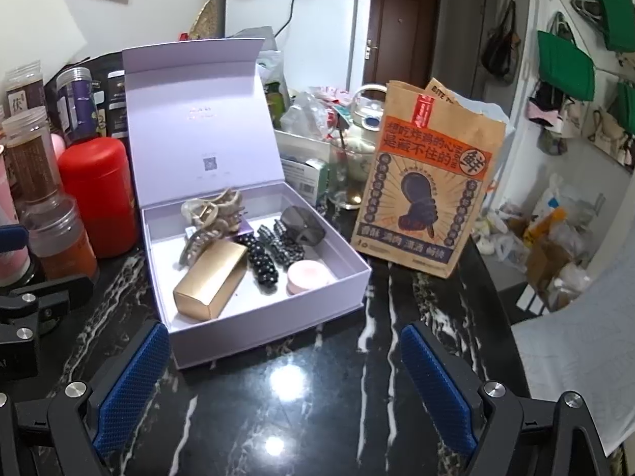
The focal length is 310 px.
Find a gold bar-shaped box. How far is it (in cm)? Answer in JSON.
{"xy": [208, 285], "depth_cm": 32.1}
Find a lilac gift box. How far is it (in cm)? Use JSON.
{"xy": [202, 135], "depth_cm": 43.7}
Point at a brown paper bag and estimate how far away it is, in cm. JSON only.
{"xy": [432, 170], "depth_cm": 34.4}
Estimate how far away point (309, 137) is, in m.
0.582
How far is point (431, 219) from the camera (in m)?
0.372
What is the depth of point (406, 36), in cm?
305.2
